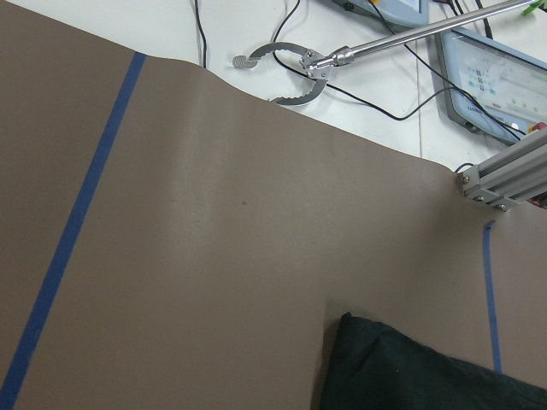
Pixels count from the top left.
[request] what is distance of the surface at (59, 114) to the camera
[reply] 311 millimetres
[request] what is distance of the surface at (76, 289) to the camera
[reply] 271 millimetres
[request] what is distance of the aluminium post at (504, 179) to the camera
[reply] 412 millimetres
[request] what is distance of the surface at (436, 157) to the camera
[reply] 623 millimetres
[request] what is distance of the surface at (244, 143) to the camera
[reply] 367 millimetres
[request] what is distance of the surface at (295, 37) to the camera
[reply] 603 millimetres
